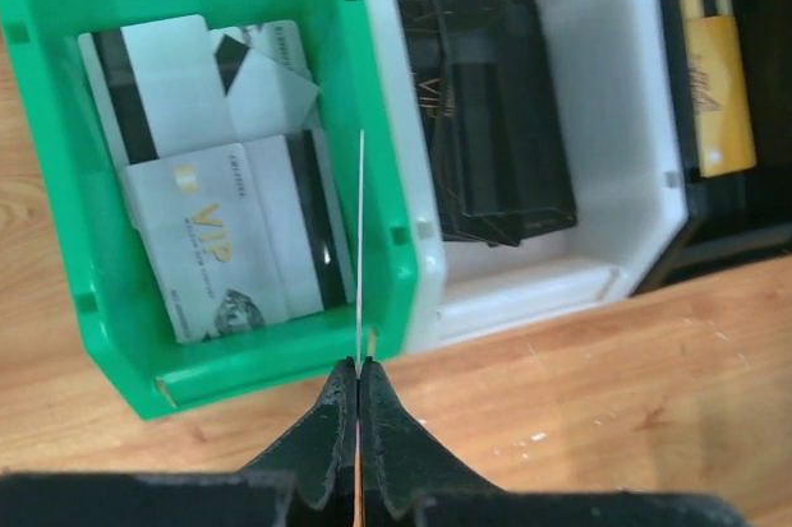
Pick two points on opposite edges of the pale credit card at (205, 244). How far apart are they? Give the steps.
Physical size ≈ 5.3 cm
Opposite edges: (149, 259), (265, 228)
Apparent size = √((265 - 149)² + (259 - 228)²) = 120 px
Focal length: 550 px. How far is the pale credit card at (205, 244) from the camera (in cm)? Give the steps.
Depth = focal length · physical size / apparent size = 550 · 5.3 / 120 = 24.3 cm
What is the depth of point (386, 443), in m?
0.089
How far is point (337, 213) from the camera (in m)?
0.262
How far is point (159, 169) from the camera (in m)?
0.237
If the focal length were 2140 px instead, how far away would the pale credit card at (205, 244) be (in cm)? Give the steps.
Depth = focal length · physical size / apparent size = 2140 · 5.3 / 120 = 94.5 cm
